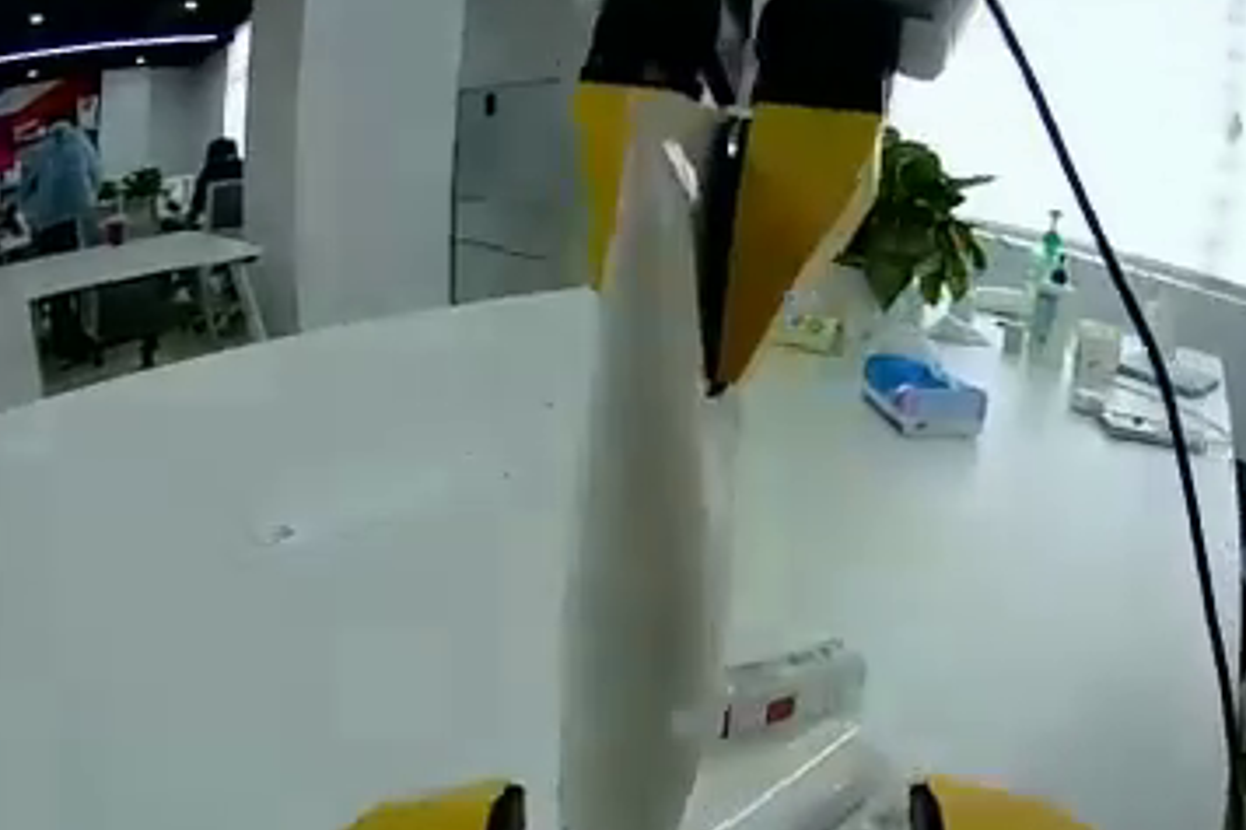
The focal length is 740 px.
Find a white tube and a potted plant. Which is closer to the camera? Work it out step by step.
White tube: at (645, 576), depth ≈ 12.5 cm
Potted plant: at (908, 243), depth ≈ 97.0 cm
Depths: 12.5 < 97.0
Closer to the camera: white tube
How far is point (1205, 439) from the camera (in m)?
0.841
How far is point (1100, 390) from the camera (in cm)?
97.7
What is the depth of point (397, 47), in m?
2.288
